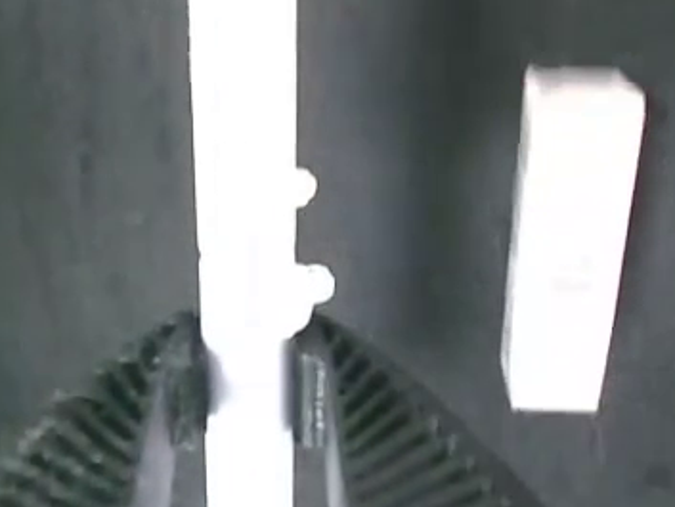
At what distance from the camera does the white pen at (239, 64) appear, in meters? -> It's about 0.109 meters away.
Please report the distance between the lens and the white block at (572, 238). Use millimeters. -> It's about 147 millimeters away.
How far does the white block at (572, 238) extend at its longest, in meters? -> Around 0.062 meters, longest side.
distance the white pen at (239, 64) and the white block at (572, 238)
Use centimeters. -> About 7.0 centimeters, straight-line.
